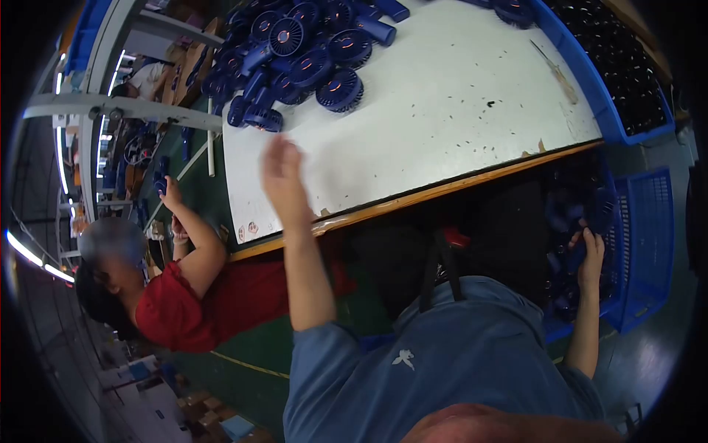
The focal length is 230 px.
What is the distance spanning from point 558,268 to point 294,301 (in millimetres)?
815

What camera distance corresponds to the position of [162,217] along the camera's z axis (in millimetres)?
1020

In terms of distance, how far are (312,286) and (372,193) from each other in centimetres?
18.6

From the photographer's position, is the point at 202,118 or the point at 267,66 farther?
the point at 202,118

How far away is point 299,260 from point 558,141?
468mm

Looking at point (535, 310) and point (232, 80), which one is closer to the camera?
point (535, 310)

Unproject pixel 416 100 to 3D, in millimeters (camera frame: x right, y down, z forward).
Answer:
(99, -202, 342)

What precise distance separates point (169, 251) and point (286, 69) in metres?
1.138

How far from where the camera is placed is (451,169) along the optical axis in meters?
0.327

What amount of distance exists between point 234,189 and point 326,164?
11.86 inches

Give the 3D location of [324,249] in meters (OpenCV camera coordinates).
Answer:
(-0.151, 0.139, 1.020)

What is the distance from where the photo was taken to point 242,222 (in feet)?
1.741

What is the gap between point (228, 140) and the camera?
0.551 metres

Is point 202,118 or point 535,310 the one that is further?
point 202,118

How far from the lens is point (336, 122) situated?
0.408m

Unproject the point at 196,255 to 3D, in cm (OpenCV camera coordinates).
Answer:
(-44.1, 10.0, 50.2)

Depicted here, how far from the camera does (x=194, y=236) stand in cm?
54.5

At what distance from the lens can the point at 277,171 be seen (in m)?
0.298

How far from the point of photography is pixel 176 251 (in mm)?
685

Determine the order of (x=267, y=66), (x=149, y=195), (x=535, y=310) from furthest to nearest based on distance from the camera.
(x=149, y=195) → (x=267, y=66) → (x=535, y=310)

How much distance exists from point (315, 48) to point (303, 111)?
0.144m

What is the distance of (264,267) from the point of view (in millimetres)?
692

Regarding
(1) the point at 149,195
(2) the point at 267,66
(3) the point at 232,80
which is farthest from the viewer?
(1) the point at 149,195
